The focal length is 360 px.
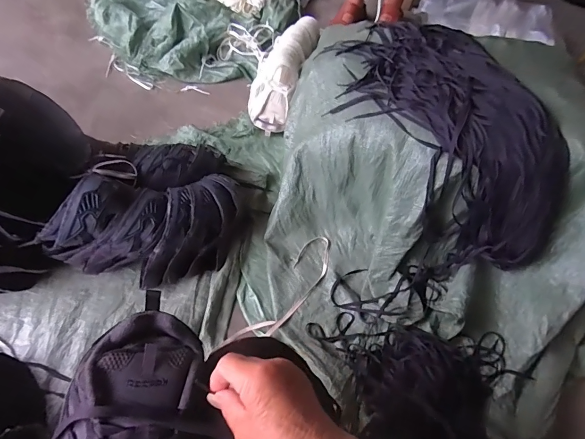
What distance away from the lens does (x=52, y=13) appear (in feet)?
4.647

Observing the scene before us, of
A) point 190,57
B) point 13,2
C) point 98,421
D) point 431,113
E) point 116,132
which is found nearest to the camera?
point 98,421

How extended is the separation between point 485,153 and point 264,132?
647 millimetres

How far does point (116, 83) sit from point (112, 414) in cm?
120.2

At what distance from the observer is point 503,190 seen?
2.285ft

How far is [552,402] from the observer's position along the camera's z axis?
0.710m

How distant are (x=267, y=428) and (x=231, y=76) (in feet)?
3.965

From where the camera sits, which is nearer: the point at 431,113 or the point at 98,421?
the point at 98,421

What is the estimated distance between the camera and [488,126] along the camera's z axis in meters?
0.674

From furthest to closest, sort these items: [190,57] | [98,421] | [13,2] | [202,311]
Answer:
[13,2], [190,57], [202,311], [98,421]

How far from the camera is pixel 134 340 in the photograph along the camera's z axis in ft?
1.239

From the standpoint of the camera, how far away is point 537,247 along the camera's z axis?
0.820m

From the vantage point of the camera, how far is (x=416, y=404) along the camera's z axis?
0.683m

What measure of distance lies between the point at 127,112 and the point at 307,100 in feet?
2.091

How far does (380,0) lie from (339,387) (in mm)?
1404

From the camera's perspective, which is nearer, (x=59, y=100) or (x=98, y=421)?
(x=98, y=421)

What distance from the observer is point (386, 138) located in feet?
2.412

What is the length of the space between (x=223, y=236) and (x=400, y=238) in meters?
0.397

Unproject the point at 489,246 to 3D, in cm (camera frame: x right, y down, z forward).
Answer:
(42.6, 5.8, 76.9)

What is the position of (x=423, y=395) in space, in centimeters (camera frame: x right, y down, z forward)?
(25.2, 33.8, 68.5)

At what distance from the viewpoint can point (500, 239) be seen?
2.451 feet

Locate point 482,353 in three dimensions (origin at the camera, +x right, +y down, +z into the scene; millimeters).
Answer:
(423, 298, 795)

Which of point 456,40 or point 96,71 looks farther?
point 96,71
